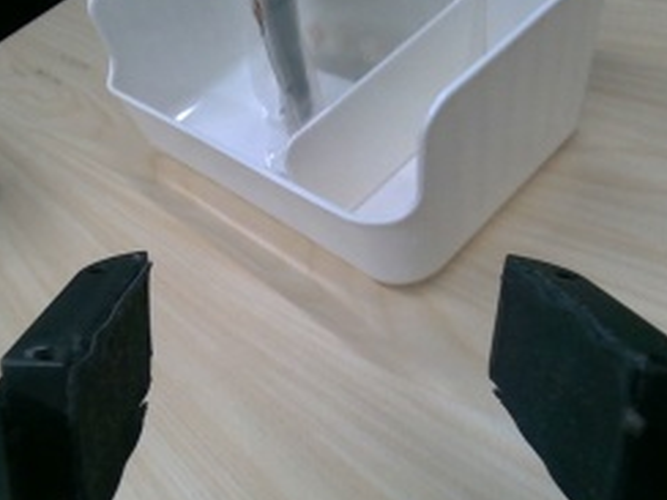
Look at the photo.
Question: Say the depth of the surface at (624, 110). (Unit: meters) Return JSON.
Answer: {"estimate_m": 0.288}

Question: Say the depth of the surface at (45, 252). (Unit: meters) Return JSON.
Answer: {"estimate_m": 0.321}

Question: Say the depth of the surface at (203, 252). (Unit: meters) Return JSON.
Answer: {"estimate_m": 0.291}

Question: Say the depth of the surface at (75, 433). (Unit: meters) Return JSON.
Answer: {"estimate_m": 0.065}

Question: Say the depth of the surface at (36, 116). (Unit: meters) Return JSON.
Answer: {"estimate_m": 0.430}

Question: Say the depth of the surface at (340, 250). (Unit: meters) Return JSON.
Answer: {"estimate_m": 0.247}

